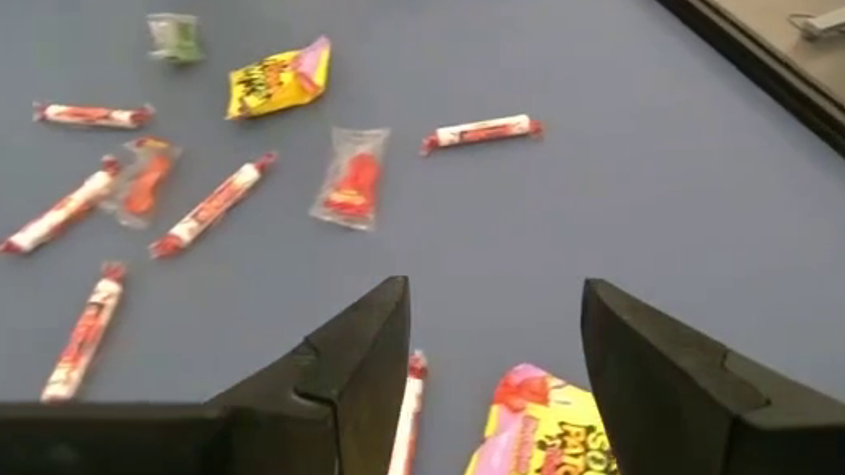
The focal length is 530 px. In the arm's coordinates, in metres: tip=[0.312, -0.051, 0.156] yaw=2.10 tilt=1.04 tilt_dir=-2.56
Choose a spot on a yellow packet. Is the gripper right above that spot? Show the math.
Yellow packet: pixel (553, 440)
Spot straight below the gripper: (502, 468)
Error right in the picture ~ 0.024 m
Error up in the picture ~ 0.011 m
Picture right, in the arm's axes = (cos(yaw), sin(yaw)) = (cos(2.10), sin(2.10)) = (-0.505, 0.863)
Picture up, in the arm's axes = (-sin(yaw), cos(yaw)) = (-0.863, -0.505)
Move = error right * picture right + error up * picture up = 0.024 * (-0.505, 0.863) + 0.011 * (-0.863, -0.505) = (-0.022, 0.015) m
New position = tip + move = (0.312, -0.051) + (-0.022, 0.015) = (0.290, -0.036) m
Length of the move = sqrt((-0.022)**2 + 0.015**2) = 0.027 m
Lined up (within 0.02 m)? 0.027 >= 0.02, so no
